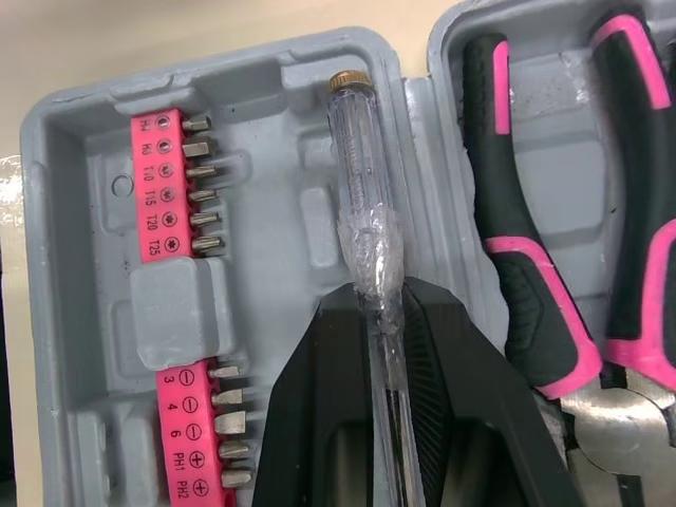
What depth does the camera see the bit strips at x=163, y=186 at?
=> roughly 12.6 cm
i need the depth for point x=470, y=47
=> roughly 12.0 cm
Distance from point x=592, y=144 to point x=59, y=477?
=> roughly 18.3 cm
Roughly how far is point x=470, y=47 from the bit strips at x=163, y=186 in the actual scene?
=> roughly 10.0 cm
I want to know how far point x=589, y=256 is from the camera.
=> roughly 11.7 cm
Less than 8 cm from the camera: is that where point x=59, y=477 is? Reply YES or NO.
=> NO
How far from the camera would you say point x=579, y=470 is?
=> roughly 10.7 cm
